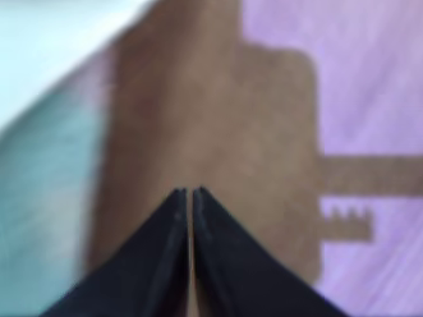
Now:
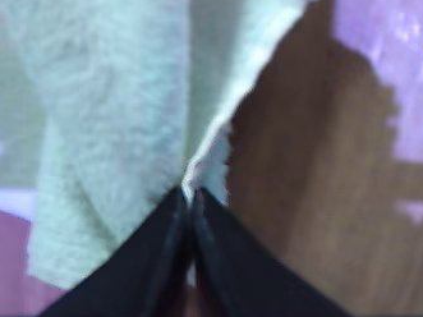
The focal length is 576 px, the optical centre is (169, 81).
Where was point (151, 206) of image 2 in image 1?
moved
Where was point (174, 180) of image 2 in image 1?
moved
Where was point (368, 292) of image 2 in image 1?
out of view
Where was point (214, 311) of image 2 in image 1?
on the gripper
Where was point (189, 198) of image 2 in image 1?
on the gripper
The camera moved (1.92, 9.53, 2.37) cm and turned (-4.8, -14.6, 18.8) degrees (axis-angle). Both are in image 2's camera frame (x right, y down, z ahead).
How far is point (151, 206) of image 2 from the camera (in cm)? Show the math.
Match in image 1: it moved, so can't triangulate
Estimated depth ≈ 12.6 cm
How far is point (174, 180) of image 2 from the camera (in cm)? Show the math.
Match in image 1: it moved, so can't triangulate
Estimated depth ≈ 12.6 cm
